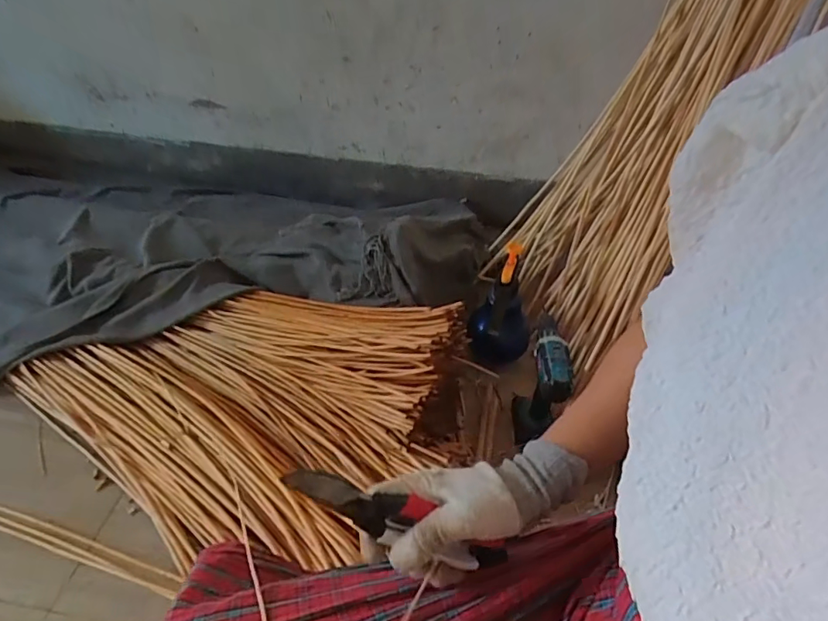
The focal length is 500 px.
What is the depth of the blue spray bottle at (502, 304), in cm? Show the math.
Edges: (508, 244), (517, 360)
True size ≈ 23.3 cm
Apparent size = √((517 − 508)² + (360 − 244)²) = 116 px
Depth = focal length × true size / apparent size = 500 × 23.3 / 116 = 100.4 cm
